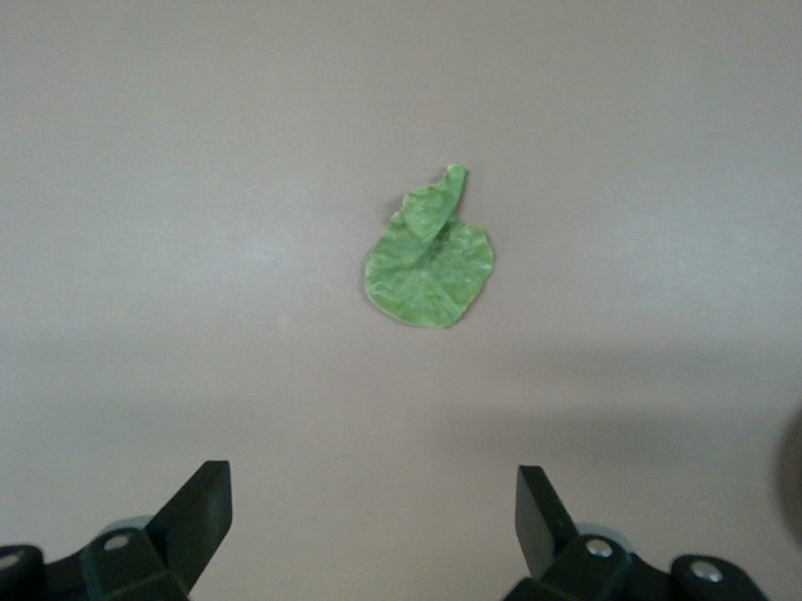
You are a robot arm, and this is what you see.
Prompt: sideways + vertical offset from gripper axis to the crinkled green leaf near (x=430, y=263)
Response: 3.3 cm right, 7.6 cm up

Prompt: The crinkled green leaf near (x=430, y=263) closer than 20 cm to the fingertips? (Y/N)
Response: N

